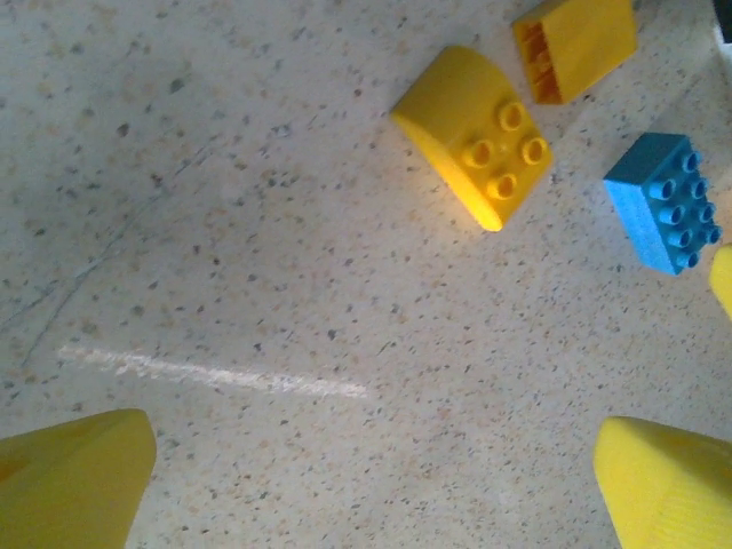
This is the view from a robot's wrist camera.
**Question for the scene: gripper goes 4 centimetres ahead in its facing direction — is the yellow-orange lego brick at column 463, row 114 still beyond it?
[A] Yes
[B] No**
[A]

**Question for the scene: gripper goes 19 centimetres ahead in its facing direction — is the blue brick at column 657, row 185 still beyond it?
[A] No
[B] Yes**
[A]

**Which way should I jog the tool to line it up with the yellow-orange lego brick at column 463, row 114, left or right?
[A] left
[B] right**
[B]

**Which side of the fingers is the blue brick at column 657, row 185 on, and how far over?
[A] 11.9 centimetres right
[B] 11.9 centimetres left**
[A]

